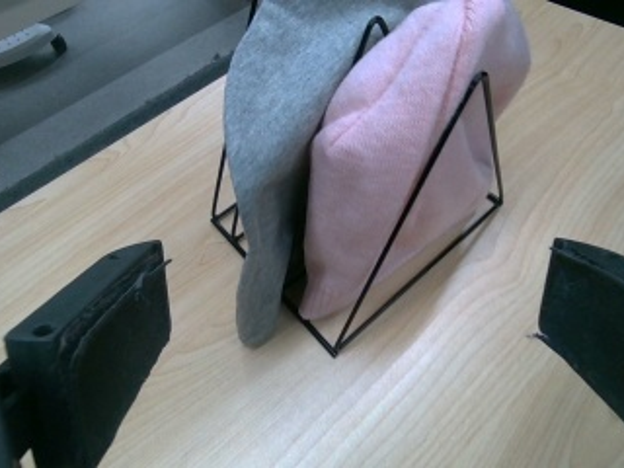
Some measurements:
viewer distance to pixel (x=184, y=422) = 280 millimetres
far object pixel (x=568, y=279) vs pixel (x=217, y=197) = pixel (x=217, y=197)
the grey hat @ (x=285, y=108) distance from lens = 199 millimetres
pixel (x=574, y=106) depth estimate = 410 millimetres
pixel (x=98, y=41) depth from viewpoint = 1588 millimetres
